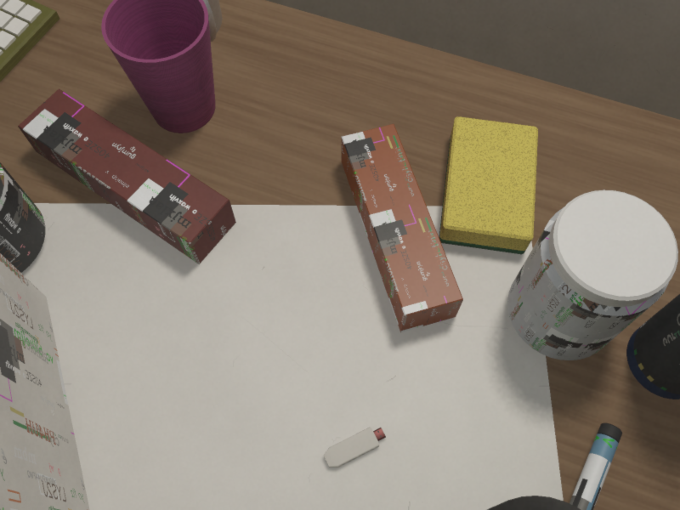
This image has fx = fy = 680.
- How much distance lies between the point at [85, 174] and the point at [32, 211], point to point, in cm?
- 5.1 centimetres
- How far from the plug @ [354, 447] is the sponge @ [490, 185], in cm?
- 23.8 centimetres
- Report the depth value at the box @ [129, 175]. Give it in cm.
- 56.0 centimetres
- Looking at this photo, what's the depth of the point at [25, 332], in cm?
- 48.0 centimetres
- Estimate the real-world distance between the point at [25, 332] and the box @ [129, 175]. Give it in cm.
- 15.2 centimetres
